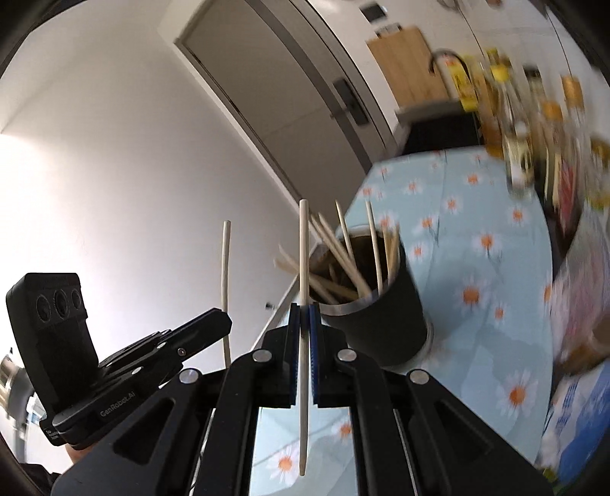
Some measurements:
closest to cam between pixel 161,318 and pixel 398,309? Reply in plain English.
pixel 398,309
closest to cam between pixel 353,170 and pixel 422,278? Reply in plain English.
pixel 422,278
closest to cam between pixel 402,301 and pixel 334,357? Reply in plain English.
pixel 334,357
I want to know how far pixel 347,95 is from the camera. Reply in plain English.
Maybe 38.6 inches.
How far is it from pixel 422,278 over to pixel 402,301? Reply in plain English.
~7.3 inches
